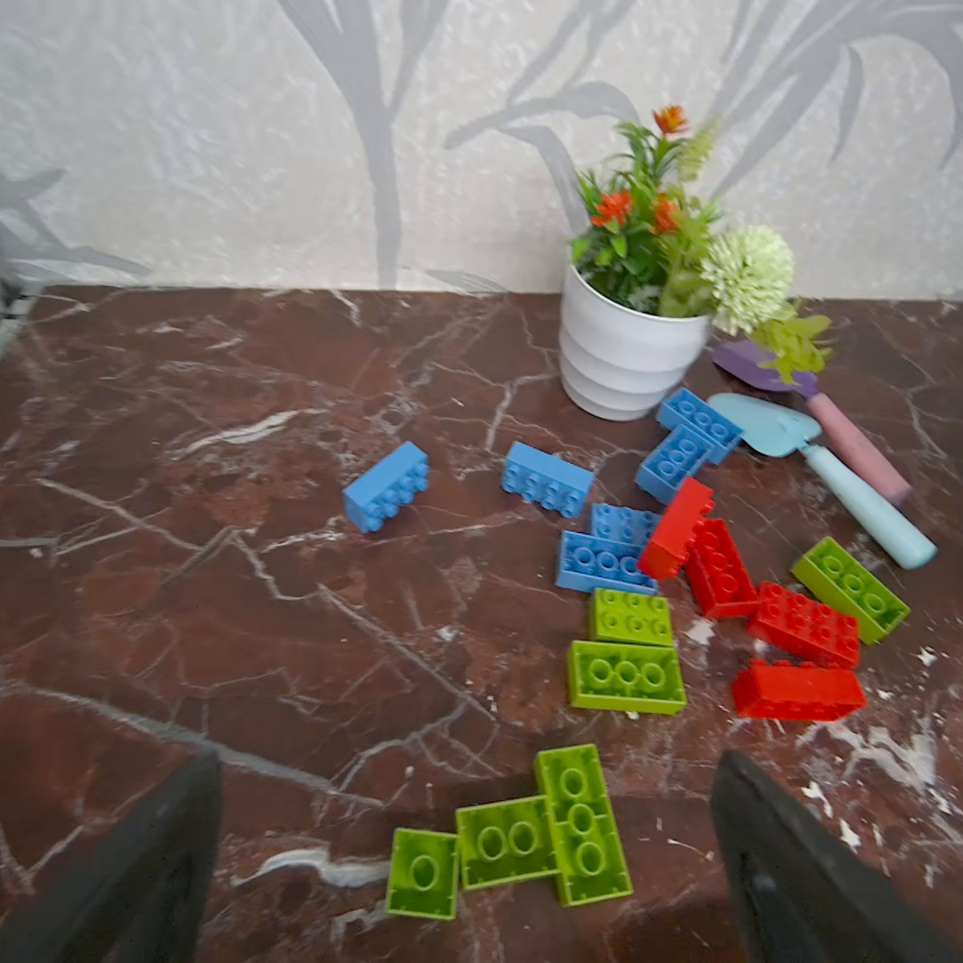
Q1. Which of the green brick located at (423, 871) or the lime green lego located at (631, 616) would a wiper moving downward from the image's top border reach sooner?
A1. the lime green lego

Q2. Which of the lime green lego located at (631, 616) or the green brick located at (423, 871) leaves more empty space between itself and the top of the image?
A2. the green brick

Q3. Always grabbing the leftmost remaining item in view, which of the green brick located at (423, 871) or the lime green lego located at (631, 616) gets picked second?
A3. the lime green lego

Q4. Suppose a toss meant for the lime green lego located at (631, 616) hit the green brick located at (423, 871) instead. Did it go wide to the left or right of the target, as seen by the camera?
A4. left

